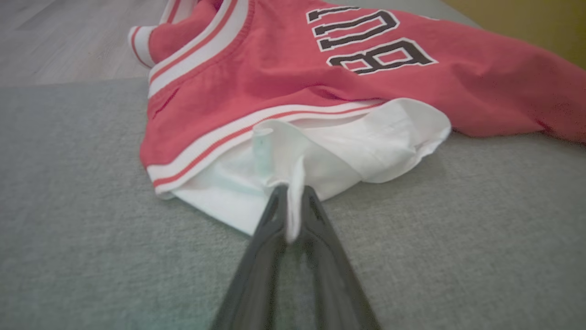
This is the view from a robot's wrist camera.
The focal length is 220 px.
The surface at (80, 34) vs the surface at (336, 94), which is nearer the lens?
the surface at (336, 94)
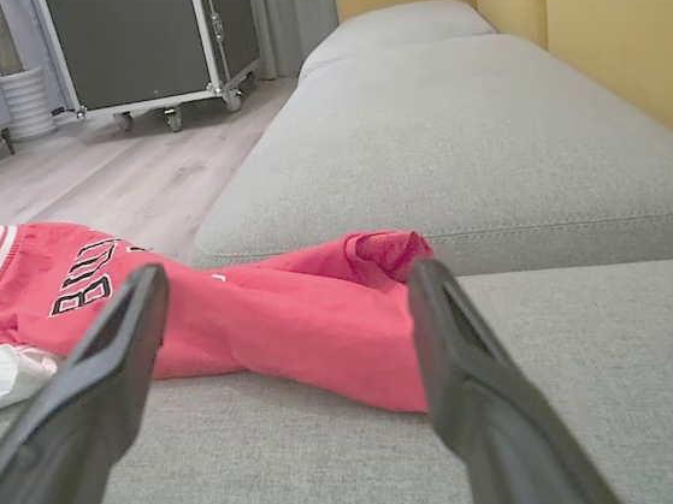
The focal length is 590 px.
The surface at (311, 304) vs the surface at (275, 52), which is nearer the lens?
the surface at (311, 304)
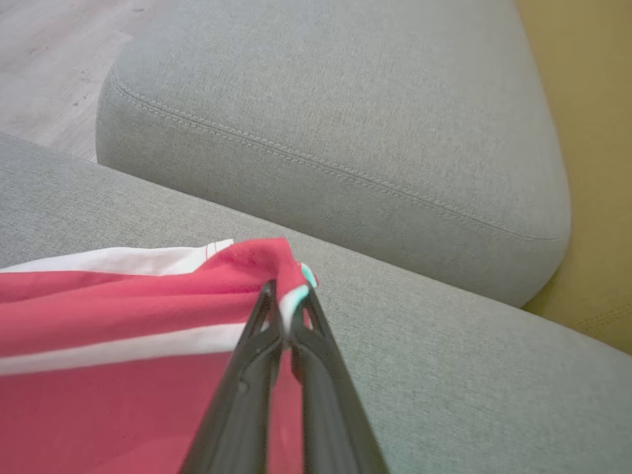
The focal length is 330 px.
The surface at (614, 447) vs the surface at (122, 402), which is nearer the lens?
the surface at (122, 402)
